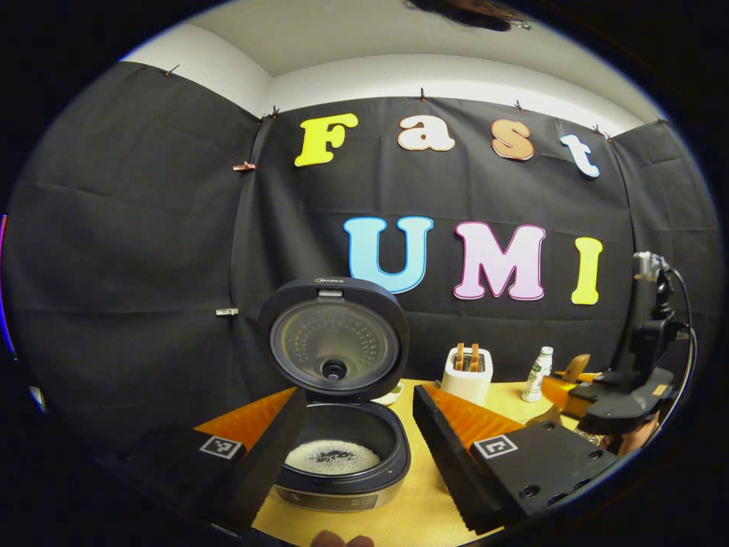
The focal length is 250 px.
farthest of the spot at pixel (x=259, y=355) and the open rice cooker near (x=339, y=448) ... the spot at pixel (x=259, y=355)
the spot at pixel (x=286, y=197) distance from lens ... 38.0 inches
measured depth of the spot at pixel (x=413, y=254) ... 34.0 inches
